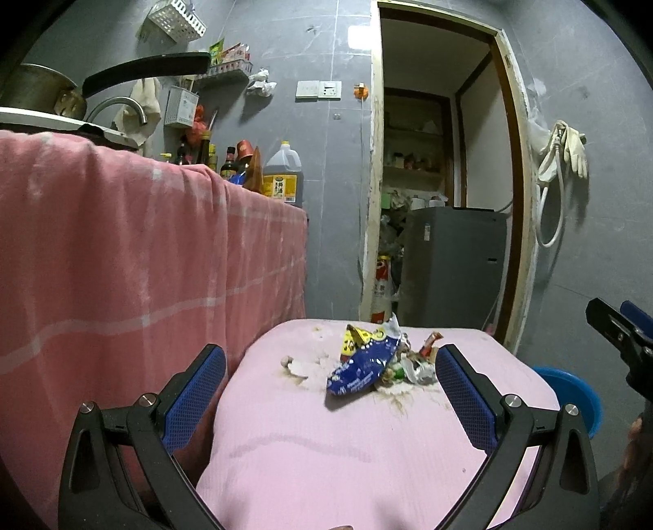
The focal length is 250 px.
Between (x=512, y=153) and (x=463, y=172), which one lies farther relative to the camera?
(x=463, y=172)

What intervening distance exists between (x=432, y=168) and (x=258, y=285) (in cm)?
210.8

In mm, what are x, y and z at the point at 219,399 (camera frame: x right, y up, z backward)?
(-131, -150, -254)

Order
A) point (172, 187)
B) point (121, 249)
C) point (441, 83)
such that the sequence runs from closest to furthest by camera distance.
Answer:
point (121, 249)
point (172, 187)
point (441, 83)

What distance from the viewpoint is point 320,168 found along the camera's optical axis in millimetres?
827

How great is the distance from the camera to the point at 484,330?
4.035 ft

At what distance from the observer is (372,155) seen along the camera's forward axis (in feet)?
2.668

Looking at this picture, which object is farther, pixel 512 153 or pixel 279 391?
pixel 512 153

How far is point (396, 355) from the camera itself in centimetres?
30.7

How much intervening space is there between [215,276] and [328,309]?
0.684 m

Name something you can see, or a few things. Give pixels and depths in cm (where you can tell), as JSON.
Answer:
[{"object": "pink-covered table", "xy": [367, 457], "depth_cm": 17.7}, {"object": "blue basin", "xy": [571, 391]}, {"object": "blue-and-yellow snack wrapper", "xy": [361, 367], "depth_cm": 28.2}, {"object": "salmon-pink towel", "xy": [123, 265], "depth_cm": 12.2}]

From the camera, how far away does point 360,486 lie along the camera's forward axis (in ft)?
0.478

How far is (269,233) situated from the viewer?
1.424ft

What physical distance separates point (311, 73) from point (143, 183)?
96.7 centimetres

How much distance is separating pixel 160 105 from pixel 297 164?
0.583 m

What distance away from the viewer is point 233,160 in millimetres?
803

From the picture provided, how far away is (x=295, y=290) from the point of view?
0.684 meters

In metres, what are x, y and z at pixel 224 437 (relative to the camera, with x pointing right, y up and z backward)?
(-0.100, -0.157, -0.189)
